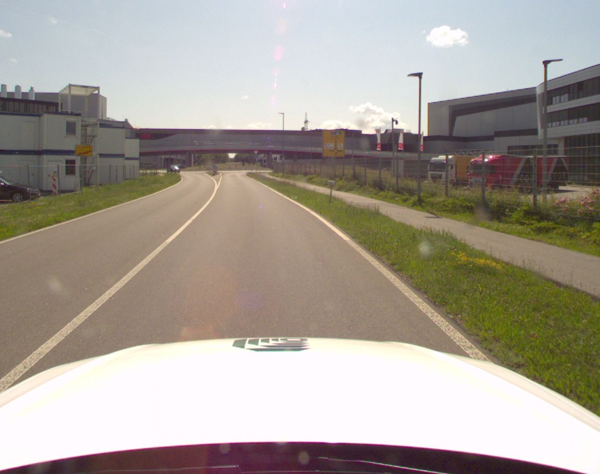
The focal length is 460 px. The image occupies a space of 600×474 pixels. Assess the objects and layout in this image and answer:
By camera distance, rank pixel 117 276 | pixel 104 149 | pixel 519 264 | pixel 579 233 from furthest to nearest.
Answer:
pixel 104 149, pixel 579 233, pixel 519 264, pixel 117 276

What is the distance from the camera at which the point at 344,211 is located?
14.2 meters

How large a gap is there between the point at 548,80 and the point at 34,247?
624 inches

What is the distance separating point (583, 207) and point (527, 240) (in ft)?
7.16

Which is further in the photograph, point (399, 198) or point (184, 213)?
point (399, 198)

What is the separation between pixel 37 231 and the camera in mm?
10942

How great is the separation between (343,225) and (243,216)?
143 inches

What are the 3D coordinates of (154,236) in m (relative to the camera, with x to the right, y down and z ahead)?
(-3.28, -0.02, 10.07)

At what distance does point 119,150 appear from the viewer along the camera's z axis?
4231cm

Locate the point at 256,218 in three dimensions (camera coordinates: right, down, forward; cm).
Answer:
(-128, -54, 1302)

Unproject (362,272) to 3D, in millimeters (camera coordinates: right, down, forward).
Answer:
(832, 460, 6636)

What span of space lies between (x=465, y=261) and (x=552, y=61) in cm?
1170

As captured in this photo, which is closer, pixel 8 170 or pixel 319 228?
pixel 319 228

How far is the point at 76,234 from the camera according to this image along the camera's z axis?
10361 mm

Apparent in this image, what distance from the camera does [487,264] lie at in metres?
6.78

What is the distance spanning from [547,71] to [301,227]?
1049 centimetres

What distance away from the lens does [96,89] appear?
35.9 meters

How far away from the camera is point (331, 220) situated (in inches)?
491

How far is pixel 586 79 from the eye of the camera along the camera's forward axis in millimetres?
75652

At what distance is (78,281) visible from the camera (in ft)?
20.2

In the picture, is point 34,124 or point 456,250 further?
point 34,124

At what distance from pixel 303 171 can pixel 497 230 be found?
37.2m

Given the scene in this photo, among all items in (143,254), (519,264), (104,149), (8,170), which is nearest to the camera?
(519,264)
